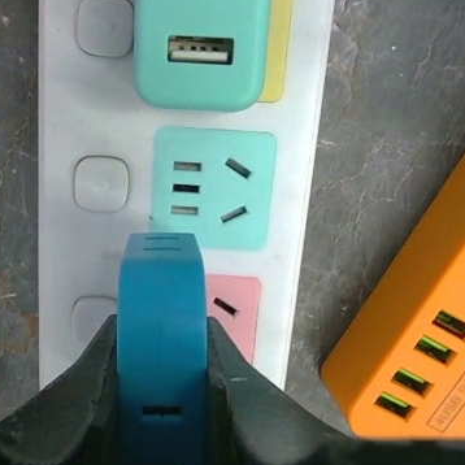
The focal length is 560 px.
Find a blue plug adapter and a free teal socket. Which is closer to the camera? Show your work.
Blue plug adapter: pixel (161, 313), depth ≈ 10.3 cm
Free teal socket: pixel (214, 188), depth ≈ 15.9 cm
Comparison: 10.3 < 15.9
Answer: blue plug adapter
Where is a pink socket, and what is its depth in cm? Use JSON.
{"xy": [238, 313], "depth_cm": 17.0}
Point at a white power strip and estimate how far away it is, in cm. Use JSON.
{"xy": [60, 99], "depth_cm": 15.2}
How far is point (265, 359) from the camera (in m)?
0.175
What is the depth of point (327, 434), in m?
0.075
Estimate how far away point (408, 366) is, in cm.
17.3
